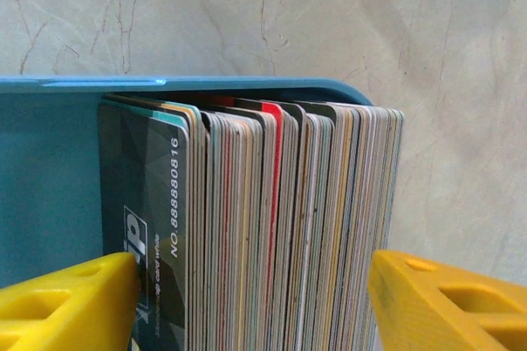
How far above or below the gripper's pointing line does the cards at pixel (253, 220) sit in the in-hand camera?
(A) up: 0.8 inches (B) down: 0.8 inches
(A)
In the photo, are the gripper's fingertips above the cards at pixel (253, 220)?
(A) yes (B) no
(B)
